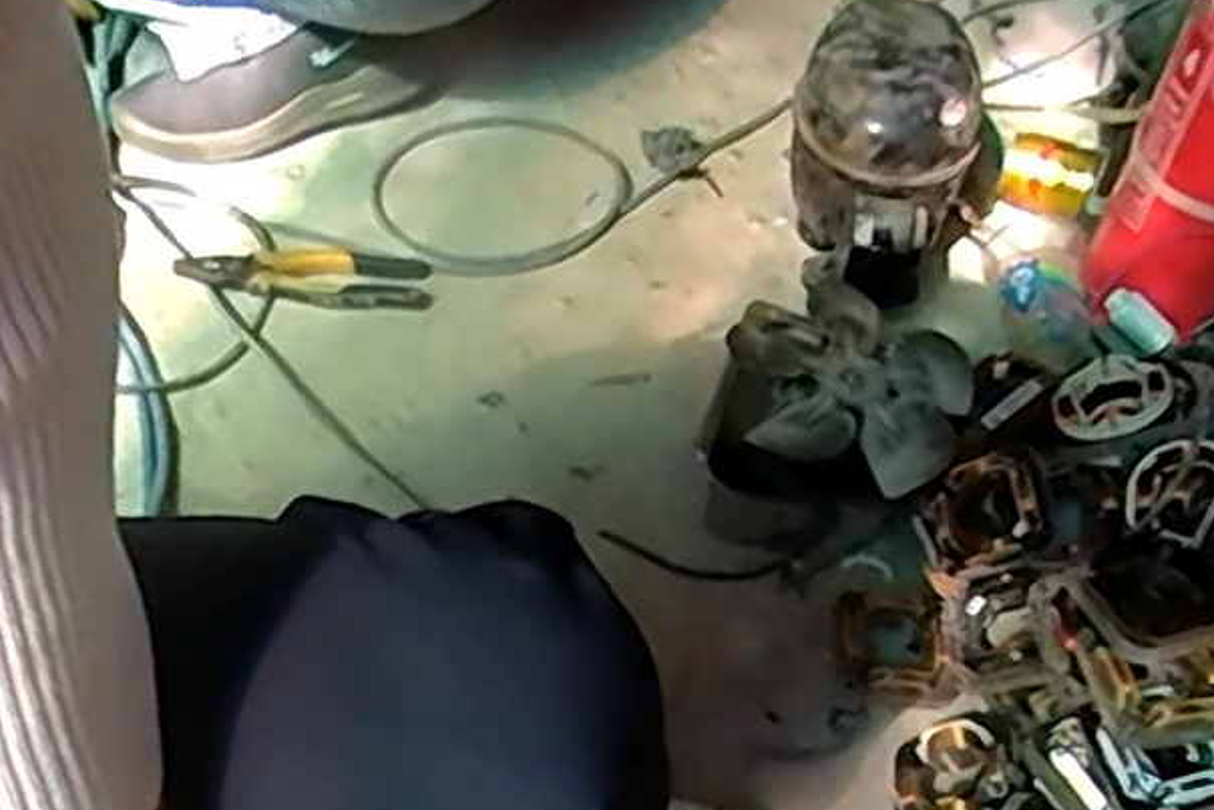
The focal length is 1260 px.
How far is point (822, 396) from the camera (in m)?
0.91
